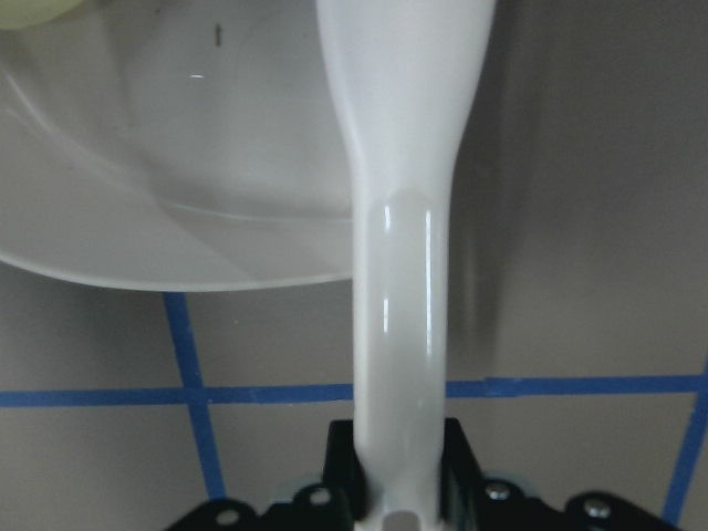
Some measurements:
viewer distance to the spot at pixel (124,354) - 23.7cm.
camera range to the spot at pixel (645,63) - 17.5cm.
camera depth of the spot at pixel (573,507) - 10.7cm.
